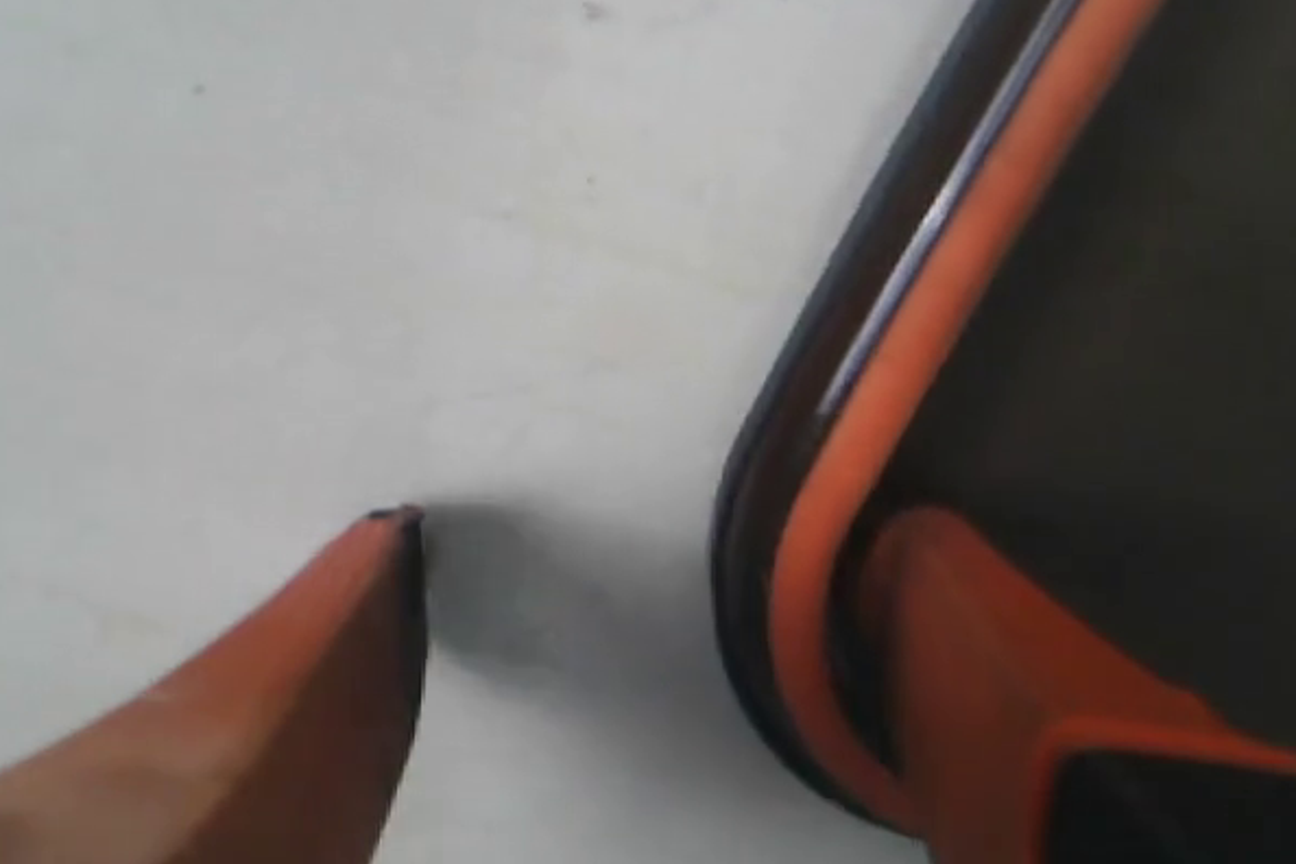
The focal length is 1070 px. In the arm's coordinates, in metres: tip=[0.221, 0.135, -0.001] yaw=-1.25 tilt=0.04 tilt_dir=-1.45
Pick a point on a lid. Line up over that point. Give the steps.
Lid: pixel (1150, 256)
Spot straight below the gripper: (655, 505)
Offset right in the picture ≈ 0.054 m
Offset up in the picture ≈ 0.036 m
Picture right, in the arm's axes = (cos(yaw), sin(yaw)) = (cos(-1.25), sin(-1.25)) = (0.315, -0.949)
Picture up, in the arm's axes = (-sin(yaw), cos(yaw)) = (0.949, 0.315)
Move = offset right · picture right + offset up · picture up = 0.054 · (0.315, -0.949) + 0.036 · (0.949, 0.315) = (0.051, -0.040) m
Goal = tip + move = (0.221, 0.135) + (0.051, -0.040) = (0.272, 0.095) m
Length of the move = √(0.051² + (-0.040)²) = 0.065 m
Lined up before moving (within 0.02 m)? 0.065 ≥ 0.02, so no
